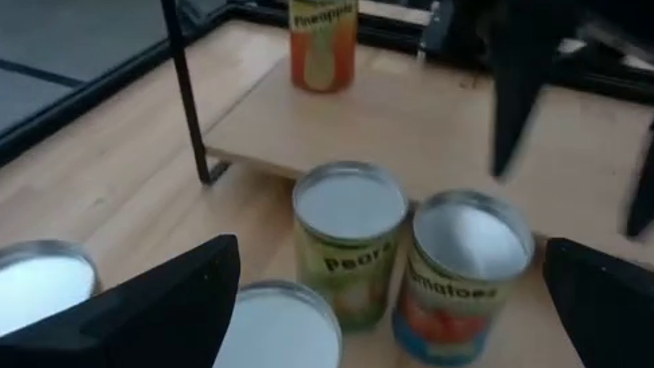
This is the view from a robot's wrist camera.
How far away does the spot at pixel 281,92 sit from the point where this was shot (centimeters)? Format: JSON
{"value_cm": 44.5}
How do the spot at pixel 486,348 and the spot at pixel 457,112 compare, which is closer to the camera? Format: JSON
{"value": "spot at pixel 486,348"}
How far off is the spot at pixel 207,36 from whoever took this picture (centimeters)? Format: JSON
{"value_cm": 65.2}
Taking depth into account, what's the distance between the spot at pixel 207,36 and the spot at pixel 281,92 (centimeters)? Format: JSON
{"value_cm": 27.3}
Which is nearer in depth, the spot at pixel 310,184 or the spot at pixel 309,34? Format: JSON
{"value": "spot at pixel 310,184"}
